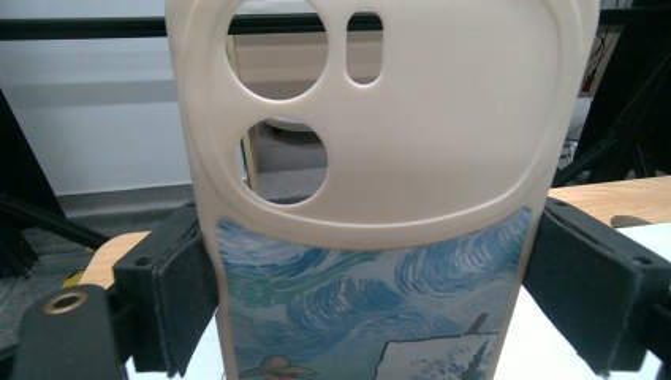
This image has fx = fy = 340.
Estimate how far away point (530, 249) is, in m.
0.077
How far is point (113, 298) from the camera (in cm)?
6.2
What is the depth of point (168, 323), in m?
0.064
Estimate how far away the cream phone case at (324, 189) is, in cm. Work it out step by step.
Physical size ~ 7.2 cm
Endpoints: (195, 189), (548, 189)
Apparent size = 548 - 195 = 353 px
Distance = focal length * physical size / apparent size = 340 * 7.2 / 353 = 6.9 cm
